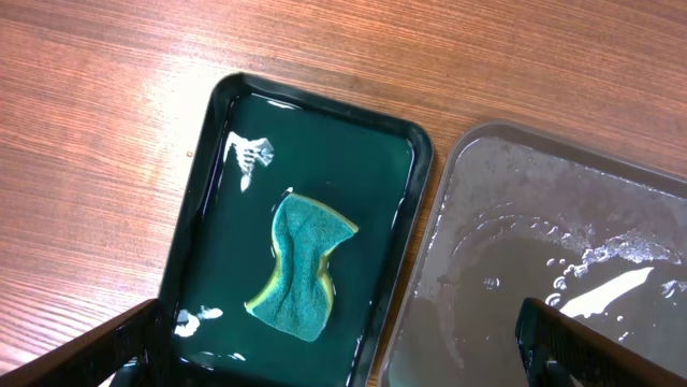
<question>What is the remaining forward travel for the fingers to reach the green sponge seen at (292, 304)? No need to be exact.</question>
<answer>~16 centimeters</answer>
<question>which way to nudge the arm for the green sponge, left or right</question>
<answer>left</answer>
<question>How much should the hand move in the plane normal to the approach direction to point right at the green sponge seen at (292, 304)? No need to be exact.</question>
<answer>left 4 centimeters; down 14 centimeters</answer>
